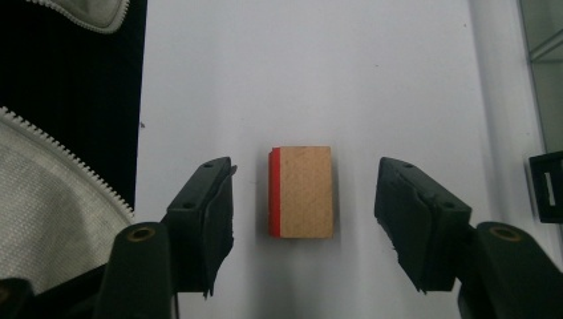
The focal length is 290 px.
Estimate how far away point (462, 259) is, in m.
0.07
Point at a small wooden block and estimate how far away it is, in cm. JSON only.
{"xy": [302, 193], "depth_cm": 11.1}
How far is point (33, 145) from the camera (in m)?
0.14
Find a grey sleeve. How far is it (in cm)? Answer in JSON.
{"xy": [47, 200], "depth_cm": 14.4}
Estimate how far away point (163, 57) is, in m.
0.14
